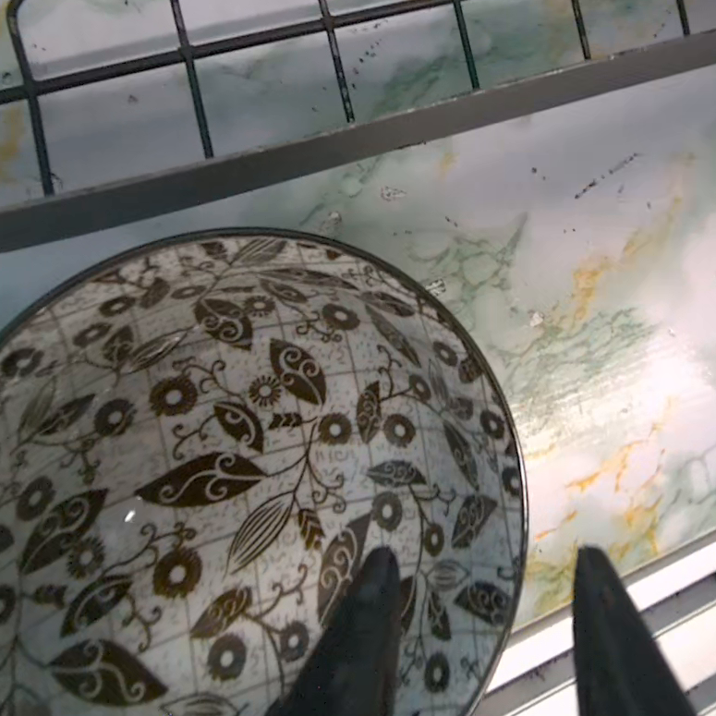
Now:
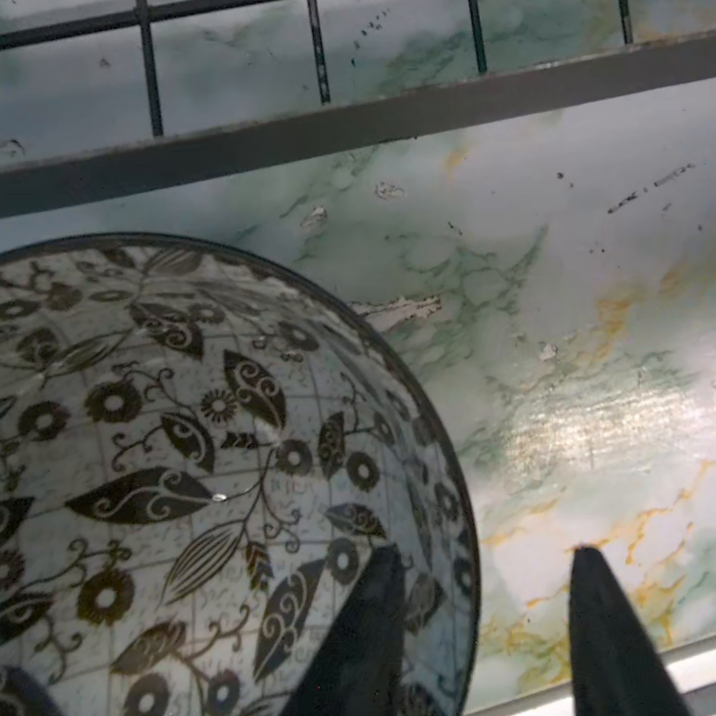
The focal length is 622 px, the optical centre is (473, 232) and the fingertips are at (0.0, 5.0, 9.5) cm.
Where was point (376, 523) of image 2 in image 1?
[415, 472]
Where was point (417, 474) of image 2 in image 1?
[457, 414]
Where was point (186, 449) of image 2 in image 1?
[237, 433]
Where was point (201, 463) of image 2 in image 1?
[252, 444]
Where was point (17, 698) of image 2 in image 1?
[114, 666]
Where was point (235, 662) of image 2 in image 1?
[300, 614]
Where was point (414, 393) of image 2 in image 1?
[462, 338]
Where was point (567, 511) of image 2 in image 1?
[564, 451]
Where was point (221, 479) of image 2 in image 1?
[270, 456]
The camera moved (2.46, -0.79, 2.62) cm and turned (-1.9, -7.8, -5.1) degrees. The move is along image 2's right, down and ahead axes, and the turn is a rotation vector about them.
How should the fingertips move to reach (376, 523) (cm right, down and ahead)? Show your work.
Match in image 1: (415, 472)
Lens distortion: small
Without the rotation = (415, 472) rotated by (1.9, 7.8, 5.1) degrees = (480, 445)
Shift in x = 480 - 376 = 104 px
Pixels from centre = 480 - 473 = 7 px
Depth = (focal length * move right - pixels from centre * move ahead) / shift = (622 * 2.46 - 7 * 2.62) / 104 = (1530.12 - 18.34) / 104 = 1511.78 / 104 = 14.5 cm
Right of the camera: about -2.3 cm
Down from the camera: about 6.4 cm
From the fingertips = (right, down, depth) - fingertips = (-2.3, 6.4, 14.5) - (0.0, 5.0, 9.5) = (-2.3, 1.4, 5.0) cm
Would the fingertips close on that exact spot? no
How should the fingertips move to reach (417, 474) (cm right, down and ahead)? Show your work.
Match in image 1: (457, 414)
Lens distortion: small
Without the rotation = (457, 414) rotated by (1.9, 7.8, 5.1) degrees = (526, 394)
Shift in x = 526 - 417 = 109 px
Pixels from centre = 526 - 473 = 53 px
Depth = (focal length * move right - pixels from centre * move ahead) / shift = (622 * 2.46 - 53 * 2.62) / 109 = (1530.12 - 138.86) / 109 = 1391.26 / 109 = 12.8 cm
Right of the camera: about -1.2 cm
Down from the camera: about 4.7 cm
From the fingertips = (right, down, depth) - fingertips = (-1.2, 4.7, 12.8) - (0.0, 5.0, 9.5) = (-1.2, -0.3, 3.3) cm
Would the fingertips close on that exact spot? no
